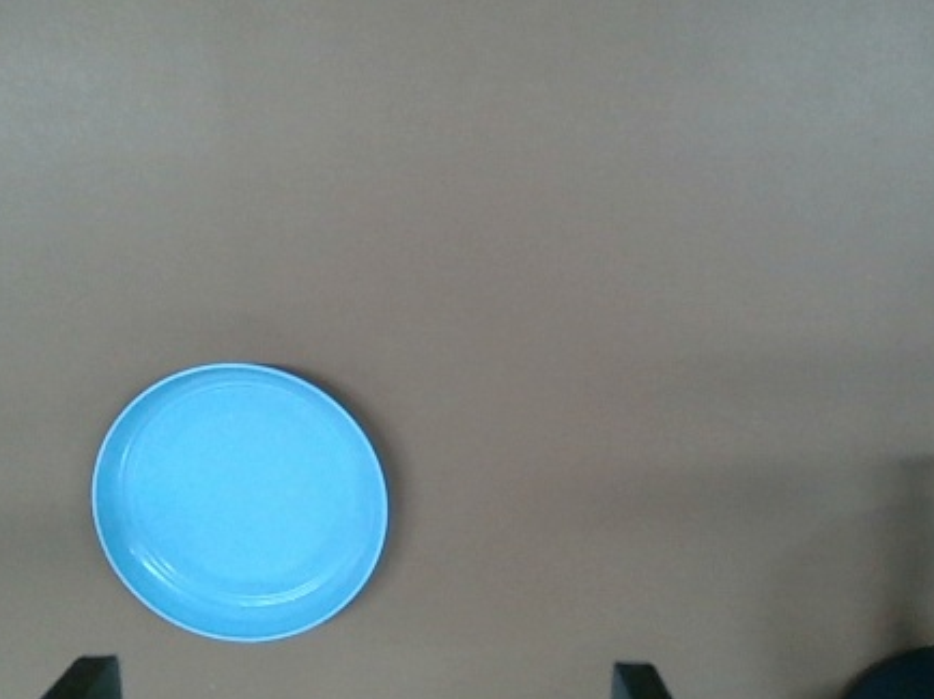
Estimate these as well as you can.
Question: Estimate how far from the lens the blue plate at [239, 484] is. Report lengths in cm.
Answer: About 57.5 cm

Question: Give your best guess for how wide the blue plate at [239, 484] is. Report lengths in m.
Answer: About 0.201 m

